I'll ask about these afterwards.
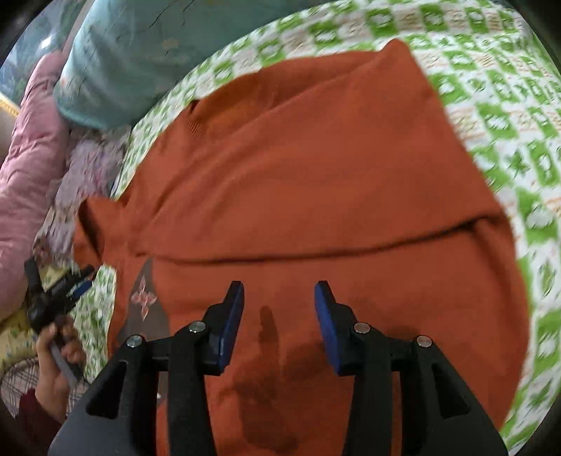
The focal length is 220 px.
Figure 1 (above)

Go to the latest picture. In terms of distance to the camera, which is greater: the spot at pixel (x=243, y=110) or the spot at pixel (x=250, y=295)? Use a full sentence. From the camera's viewpoint, the farther of the spot at pixel (x=243, y=110) and the spot at pixel (x=250, y=295) is the spot at pixel (x=243, y=110).
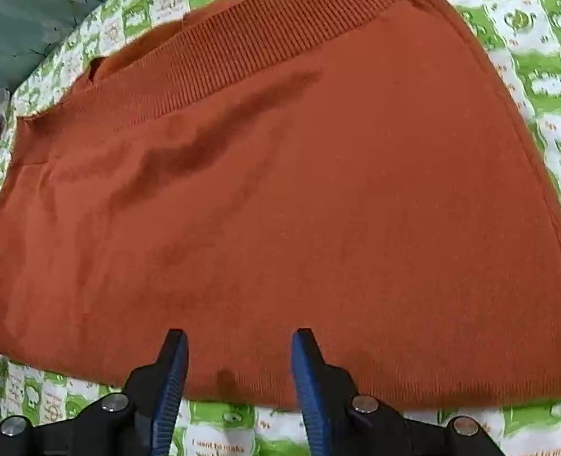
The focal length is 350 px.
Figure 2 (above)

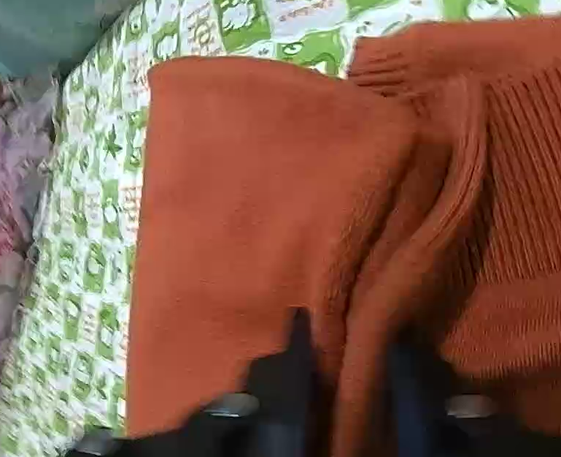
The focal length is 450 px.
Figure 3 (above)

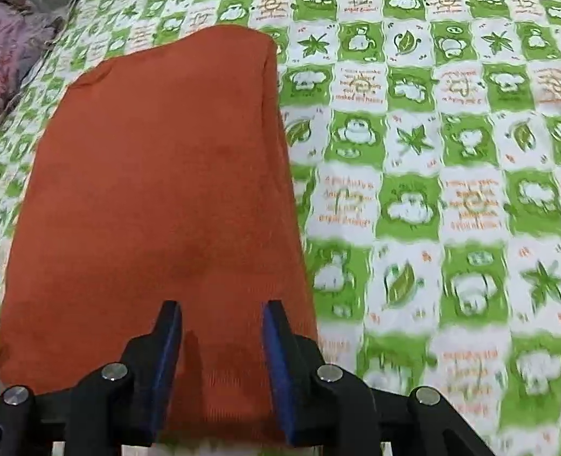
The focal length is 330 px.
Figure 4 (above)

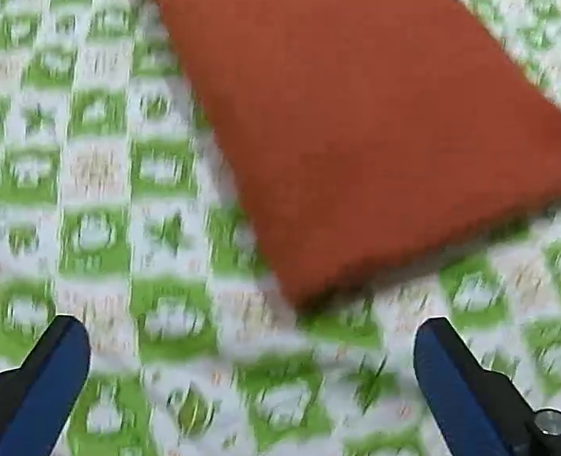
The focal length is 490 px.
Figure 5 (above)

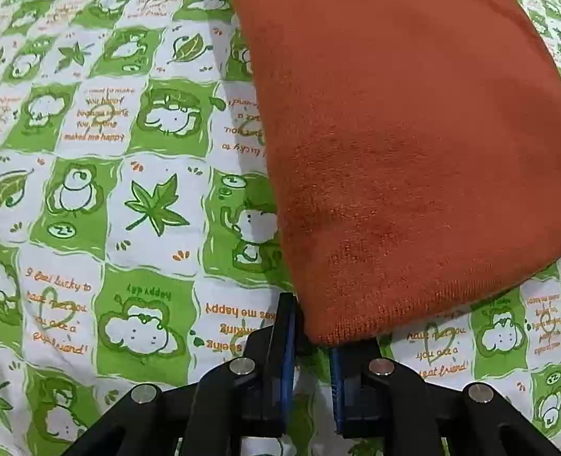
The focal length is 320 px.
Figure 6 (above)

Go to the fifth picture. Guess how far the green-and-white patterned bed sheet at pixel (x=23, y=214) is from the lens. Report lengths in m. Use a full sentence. From where the picture was taken, the green-and-white patterned bed sheet at pixel (x=23, y=214) is about 0.244 m away.
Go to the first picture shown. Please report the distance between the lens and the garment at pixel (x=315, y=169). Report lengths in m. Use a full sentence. Seen from the camera, the garment at pixel (x=315, y=169) lies at a depth of 0.169 m.
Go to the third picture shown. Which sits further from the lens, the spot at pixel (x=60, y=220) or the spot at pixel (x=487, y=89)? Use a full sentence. From the camera's viewpoint, the farther of the spot at pixel (x=487, y=89) and the spot at pixel (x=60, y=220) is the spot at pixel (x=60, y=220).
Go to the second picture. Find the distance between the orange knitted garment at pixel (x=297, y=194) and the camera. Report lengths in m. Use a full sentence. From the lens, the orange knitted garment at pixel (x=297, y=194) is about 0.181 m away.
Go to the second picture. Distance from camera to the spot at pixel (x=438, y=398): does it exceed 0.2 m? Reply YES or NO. NO
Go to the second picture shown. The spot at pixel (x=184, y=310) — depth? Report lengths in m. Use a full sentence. The spot at pixel (x=184, y=310) lies at roughly 0.187 m from the camera.
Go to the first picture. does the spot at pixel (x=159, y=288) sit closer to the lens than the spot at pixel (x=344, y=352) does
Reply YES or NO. NO
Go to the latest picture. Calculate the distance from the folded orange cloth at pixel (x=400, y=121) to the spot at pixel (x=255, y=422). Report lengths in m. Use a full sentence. The spot at pixel (x=255, y=422) lies at a distance from the folded orange cloth at pixel (x=400, y=121) of about 0.111 m.
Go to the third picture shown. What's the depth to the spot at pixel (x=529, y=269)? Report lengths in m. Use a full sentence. The estimated depth of the spot at pixel (x=529, y=269) from the camera is 0.107 m.
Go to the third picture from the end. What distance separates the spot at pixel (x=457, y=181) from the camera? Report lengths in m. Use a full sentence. As far as I can tell, the spot at pixel (x=457, y=181) is 0.181 m from the camera.
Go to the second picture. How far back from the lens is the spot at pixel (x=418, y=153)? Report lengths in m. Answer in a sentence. The distance between the camera and the spot at pixel (x=418, y=153) comes out to 0.154 m.
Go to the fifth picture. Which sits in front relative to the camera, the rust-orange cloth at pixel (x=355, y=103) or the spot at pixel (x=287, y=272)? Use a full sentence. In the comparison between the rust-orange cloth at pixel (x=355, y=103) and the spot at pixel (x=287, y=272), the closer to the camera is the spot at pixel (x=287, y=272).
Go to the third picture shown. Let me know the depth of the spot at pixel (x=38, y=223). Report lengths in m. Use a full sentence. The spot at pixel (x=38, y=223) has a depth from the camera of 0.500 m.
